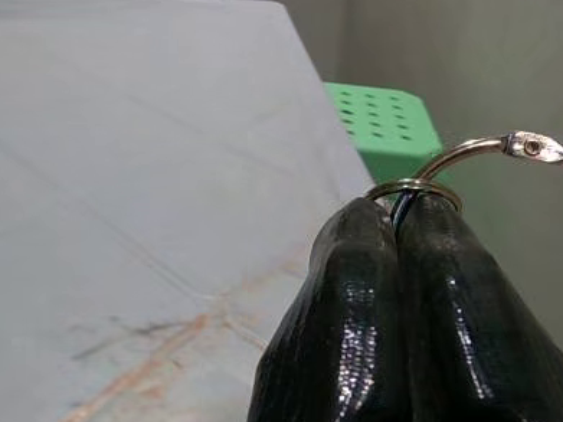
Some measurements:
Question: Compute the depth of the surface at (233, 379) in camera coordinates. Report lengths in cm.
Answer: 22.0 centimetres

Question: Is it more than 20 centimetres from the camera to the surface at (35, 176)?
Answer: yes

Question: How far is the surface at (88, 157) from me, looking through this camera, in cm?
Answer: 36.6 centimetres

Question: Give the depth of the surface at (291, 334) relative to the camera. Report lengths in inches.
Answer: 2.7 inches

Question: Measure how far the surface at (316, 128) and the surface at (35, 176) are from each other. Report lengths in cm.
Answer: 19.1 centimetres

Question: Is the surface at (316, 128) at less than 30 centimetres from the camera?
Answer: no

